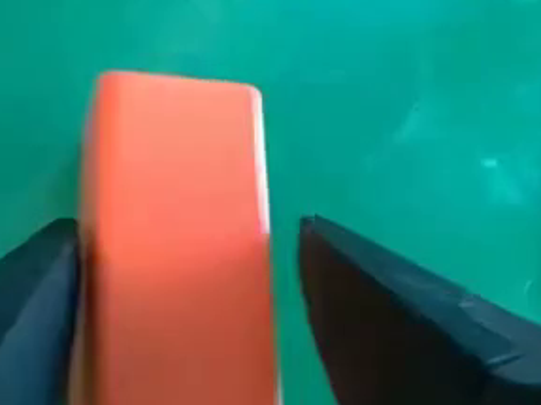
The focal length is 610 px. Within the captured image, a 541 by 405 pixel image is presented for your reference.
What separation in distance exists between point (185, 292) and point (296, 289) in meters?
0.05

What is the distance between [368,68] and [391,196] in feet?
0.11

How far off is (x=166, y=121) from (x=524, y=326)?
0.189 feet

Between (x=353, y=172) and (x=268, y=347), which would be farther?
(x=353, y=172)

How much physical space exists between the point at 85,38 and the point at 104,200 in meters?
0.06

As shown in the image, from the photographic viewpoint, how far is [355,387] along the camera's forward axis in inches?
3.65

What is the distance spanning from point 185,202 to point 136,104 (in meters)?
0.02

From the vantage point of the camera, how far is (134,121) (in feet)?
0.32

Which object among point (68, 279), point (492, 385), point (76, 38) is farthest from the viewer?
point (76, 38)

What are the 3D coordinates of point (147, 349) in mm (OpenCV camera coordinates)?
(-18, 21, 89)

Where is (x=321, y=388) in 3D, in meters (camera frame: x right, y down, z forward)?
(0.009, 0.037, 0.131)

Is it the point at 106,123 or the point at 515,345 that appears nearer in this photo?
the point at 515,345

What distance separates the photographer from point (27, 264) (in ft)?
0.26

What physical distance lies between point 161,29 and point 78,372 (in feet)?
0.27

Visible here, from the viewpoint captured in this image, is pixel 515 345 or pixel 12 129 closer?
pixel 515 345

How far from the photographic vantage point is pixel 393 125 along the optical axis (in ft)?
0.52

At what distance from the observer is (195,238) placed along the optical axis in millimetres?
97

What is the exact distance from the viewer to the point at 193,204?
0.10 meters

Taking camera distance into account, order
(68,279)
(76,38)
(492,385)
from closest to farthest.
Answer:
(492,385)
(68,279)
(76,38)

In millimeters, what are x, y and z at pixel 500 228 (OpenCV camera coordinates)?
(53, 6, 160)

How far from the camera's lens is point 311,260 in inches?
4.13

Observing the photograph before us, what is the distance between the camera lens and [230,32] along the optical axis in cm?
14.7

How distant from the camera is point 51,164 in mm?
122
